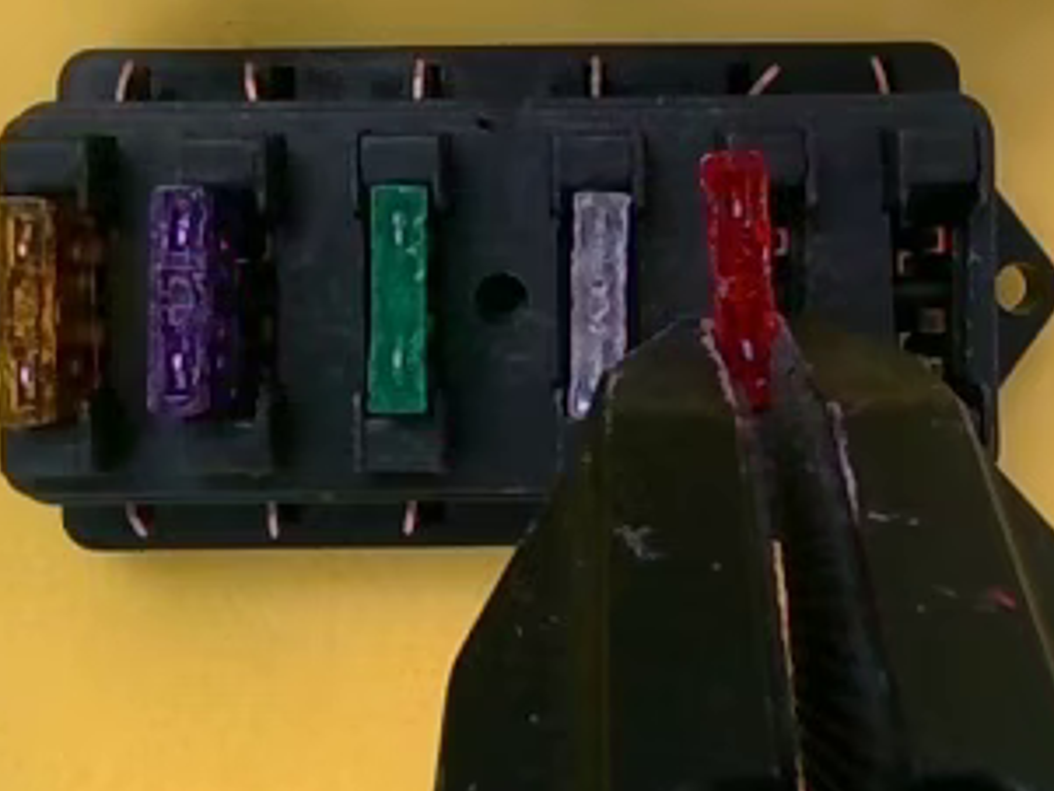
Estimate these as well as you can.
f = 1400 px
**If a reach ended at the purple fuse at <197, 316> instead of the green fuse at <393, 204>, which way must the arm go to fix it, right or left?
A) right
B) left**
A) right

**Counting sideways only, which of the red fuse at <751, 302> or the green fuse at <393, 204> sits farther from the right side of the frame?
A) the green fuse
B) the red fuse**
A) the green fuse

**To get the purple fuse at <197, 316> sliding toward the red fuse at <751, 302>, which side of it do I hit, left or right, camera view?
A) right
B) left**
B) left

